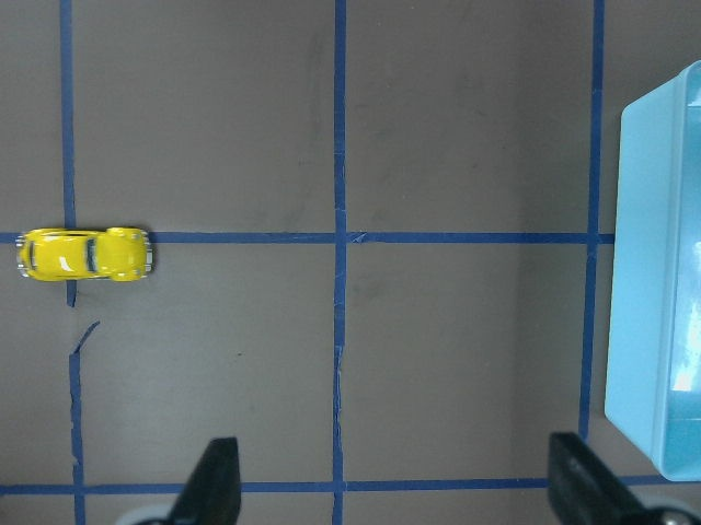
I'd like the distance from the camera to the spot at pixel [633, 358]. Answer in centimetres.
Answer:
43.5 centimetres.
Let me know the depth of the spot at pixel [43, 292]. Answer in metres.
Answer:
0.465 metres.
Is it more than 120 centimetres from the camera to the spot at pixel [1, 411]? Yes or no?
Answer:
No.
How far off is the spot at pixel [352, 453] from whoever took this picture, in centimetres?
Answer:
48.5 centimetres.
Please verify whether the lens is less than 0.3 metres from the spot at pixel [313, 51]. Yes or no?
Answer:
No.
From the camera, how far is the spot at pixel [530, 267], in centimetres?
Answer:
47.7 centimetres.
